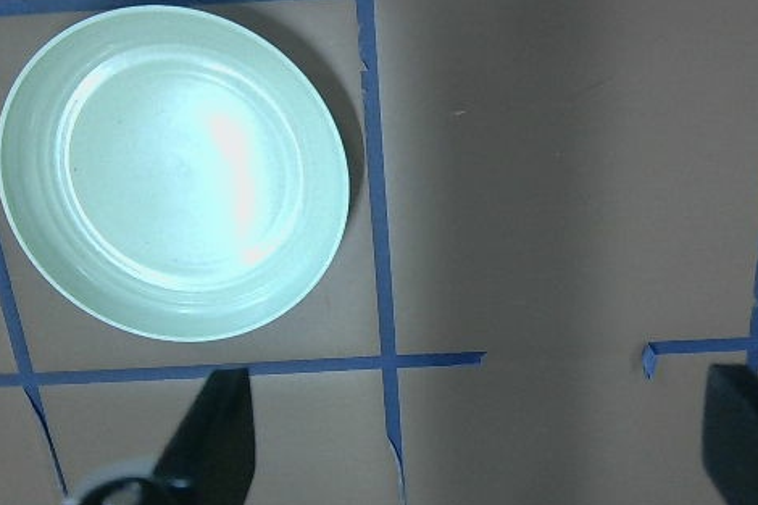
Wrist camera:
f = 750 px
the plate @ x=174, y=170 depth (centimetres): 44
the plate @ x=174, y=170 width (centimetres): 20
